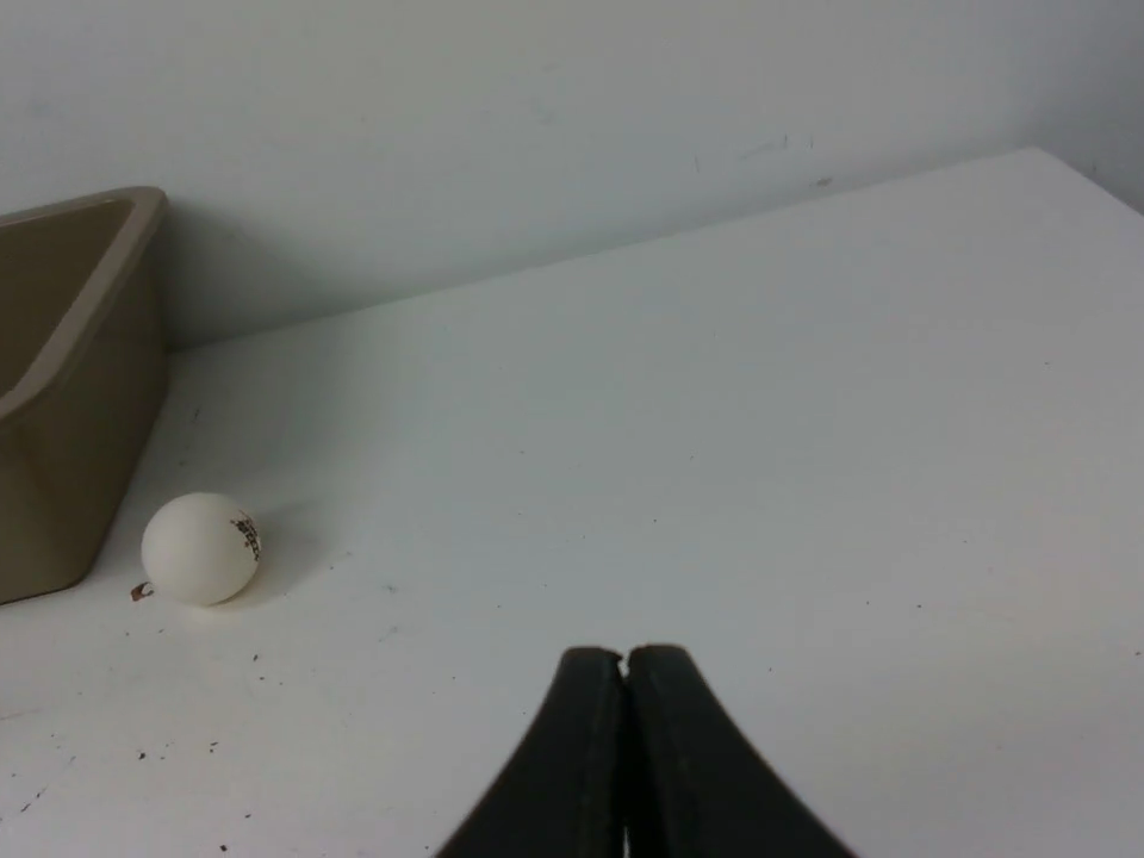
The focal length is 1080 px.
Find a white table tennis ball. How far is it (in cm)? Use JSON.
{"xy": [203, 534], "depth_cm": 37.9}
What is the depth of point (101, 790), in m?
0.34
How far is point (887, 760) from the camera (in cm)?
28.9
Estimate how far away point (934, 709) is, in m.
0.30
